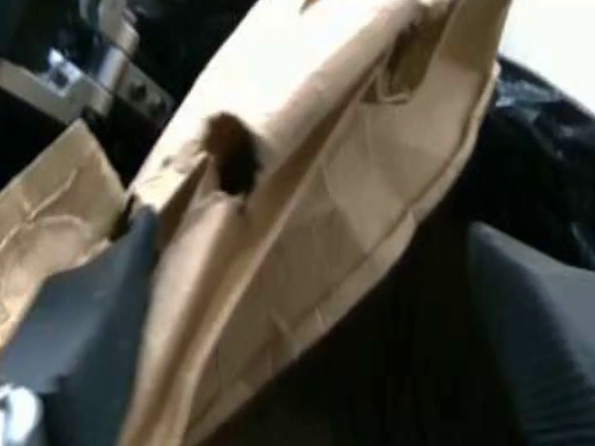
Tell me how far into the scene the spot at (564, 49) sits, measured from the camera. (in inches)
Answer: about 44.1 inches
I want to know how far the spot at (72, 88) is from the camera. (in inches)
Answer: about 7.5 inches
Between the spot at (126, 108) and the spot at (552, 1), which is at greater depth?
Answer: the spot at (552, 1)
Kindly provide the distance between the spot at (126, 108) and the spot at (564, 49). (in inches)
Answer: about 43.0 inches
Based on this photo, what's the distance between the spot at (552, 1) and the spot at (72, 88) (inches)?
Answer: about 45.7 inches
